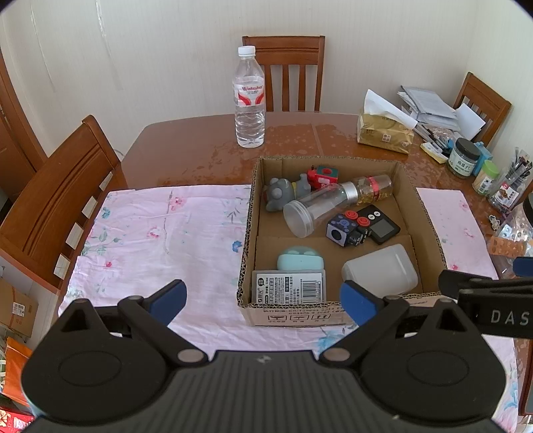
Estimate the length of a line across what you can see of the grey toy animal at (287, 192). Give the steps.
Actual size ≈ 6.7 cm
Edges: (265, 195), (310, 189)
Size in pixels = √((310 − 265)² + (195 − 189)²) = 45 px
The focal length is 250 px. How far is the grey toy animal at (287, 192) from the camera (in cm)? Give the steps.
Depth = focal length × actual size ÷ size in pixels = 250 × 6.7 ÷ 45 = 37.2 cm
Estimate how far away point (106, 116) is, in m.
1.199
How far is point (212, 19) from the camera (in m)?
0.845
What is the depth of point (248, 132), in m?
0.491
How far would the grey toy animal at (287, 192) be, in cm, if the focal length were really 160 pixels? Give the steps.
Depth = focal length × actual size ÷ size in pixels = 160 × 6.7 ÷ 45 = 23.8 cm
